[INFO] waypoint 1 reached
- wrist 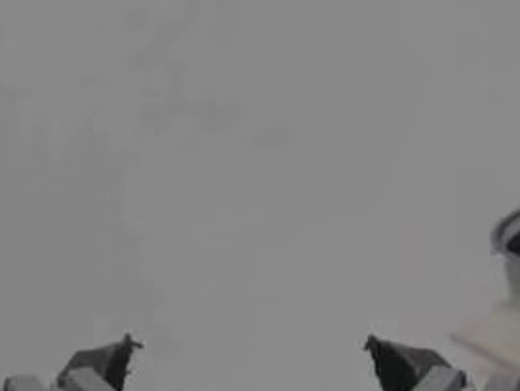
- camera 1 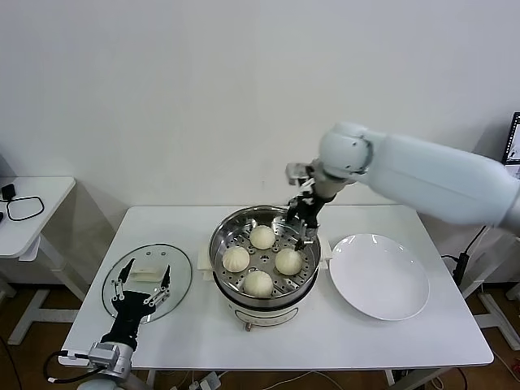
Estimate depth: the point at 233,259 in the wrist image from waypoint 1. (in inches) 25.9
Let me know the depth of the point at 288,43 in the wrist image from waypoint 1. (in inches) 25.1
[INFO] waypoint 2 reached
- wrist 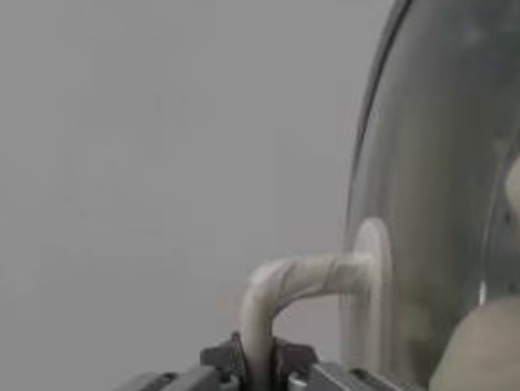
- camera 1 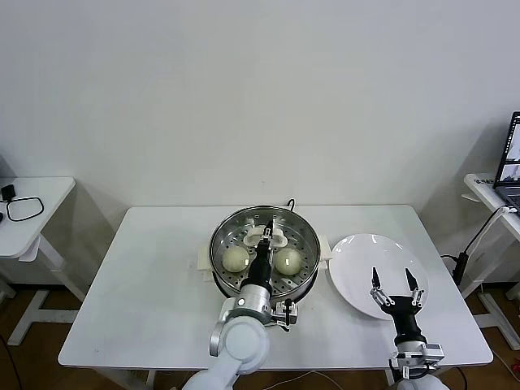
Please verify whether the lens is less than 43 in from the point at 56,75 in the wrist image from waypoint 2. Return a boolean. True
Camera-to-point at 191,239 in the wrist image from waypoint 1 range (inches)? 25.5
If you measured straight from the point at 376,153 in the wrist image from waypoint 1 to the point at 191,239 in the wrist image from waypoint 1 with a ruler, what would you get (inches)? 8.3
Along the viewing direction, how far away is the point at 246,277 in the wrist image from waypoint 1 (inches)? 26.0
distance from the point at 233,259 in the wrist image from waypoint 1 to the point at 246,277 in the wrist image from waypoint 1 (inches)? 0.9
